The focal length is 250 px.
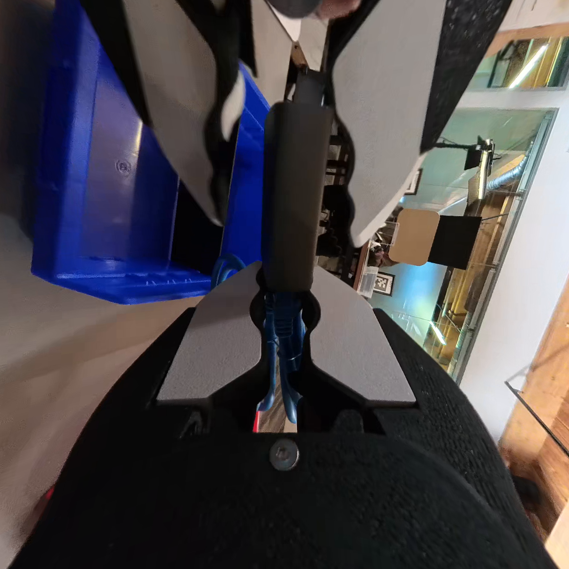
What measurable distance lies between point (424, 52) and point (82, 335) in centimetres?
32.4

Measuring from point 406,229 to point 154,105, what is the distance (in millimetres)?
1743

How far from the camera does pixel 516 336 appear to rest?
325.6cm

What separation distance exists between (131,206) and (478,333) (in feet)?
14.12

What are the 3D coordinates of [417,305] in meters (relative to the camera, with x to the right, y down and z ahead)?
(1.971, 0.311, 3.701)

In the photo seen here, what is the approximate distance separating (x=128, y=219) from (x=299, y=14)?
24.8 centimetres

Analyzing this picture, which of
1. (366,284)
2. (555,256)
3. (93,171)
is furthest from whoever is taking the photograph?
(555,256)

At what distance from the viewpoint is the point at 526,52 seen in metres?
3.26

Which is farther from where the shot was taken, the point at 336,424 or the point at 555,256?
the point at 555,256

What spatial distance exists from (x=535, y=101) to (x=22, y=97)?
452.5 centimetres

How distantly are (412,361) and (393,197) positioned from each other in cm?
6.0

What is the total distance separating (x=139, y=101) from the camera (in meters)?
0.09

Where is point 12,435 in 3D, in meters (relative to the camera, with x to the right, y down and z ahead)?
(-0.234, 0.130, 0.219)

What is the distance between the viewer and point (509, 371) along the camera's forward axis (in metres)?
3.34

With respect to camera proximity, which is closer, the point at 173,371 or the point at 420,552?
the point at 420,552

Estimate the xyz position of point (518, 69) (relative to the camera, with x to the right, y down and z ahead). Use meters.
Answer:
(3.101, -2.863, 3.247)

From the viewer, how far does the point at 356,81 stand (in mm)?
69

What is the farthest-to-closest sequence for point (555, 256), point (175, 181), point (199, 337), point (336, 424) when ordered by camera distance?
point (555, 256), point (175, 181), point (199, 337), point (336, 424)

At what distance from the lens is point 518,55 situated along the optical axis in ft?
10.93

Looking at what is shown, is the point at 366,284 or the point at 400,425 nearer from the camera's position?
the point at 400,425

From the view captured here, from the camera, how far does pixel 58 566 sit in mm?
38

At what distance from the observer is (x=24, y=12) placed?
16.4cm

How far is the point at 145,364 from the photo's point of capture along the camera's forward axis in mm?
74
